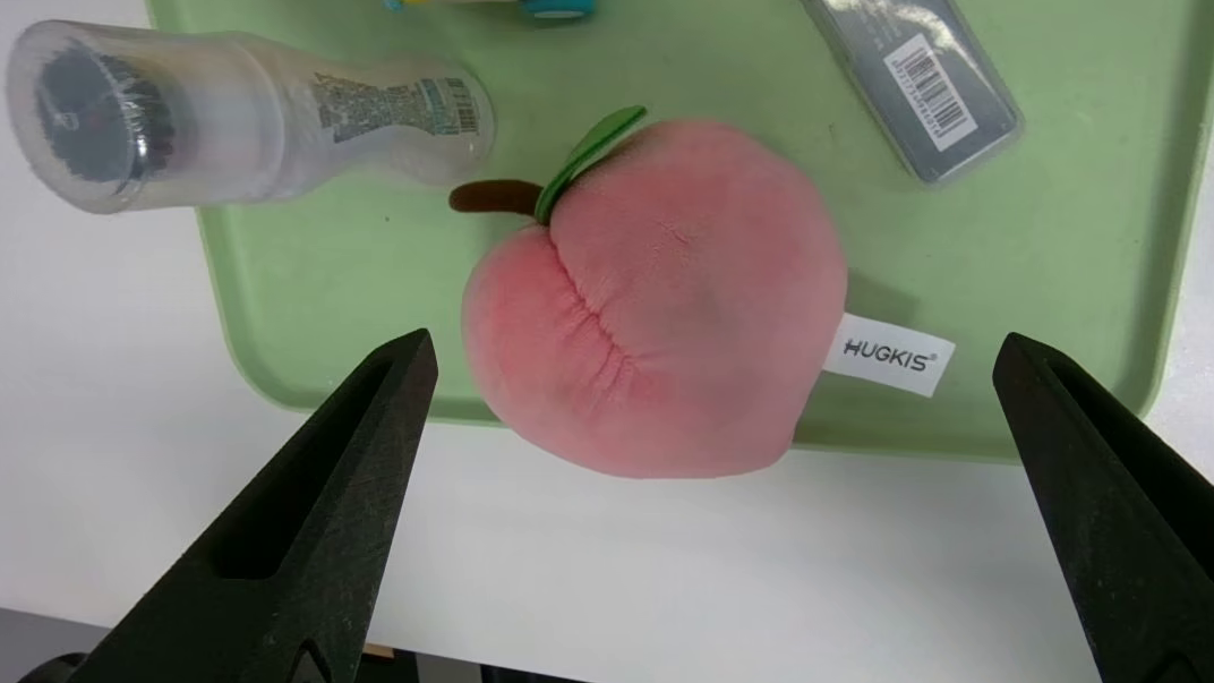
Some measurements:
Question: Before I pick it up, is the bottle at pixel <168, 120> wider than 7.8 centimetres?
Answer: No.

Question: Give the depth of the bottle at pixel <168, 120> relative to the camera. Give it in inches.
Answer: About 6.1 inches.

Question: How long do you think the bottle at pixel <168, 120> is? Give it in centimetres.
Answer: About 14.8 centimetres.

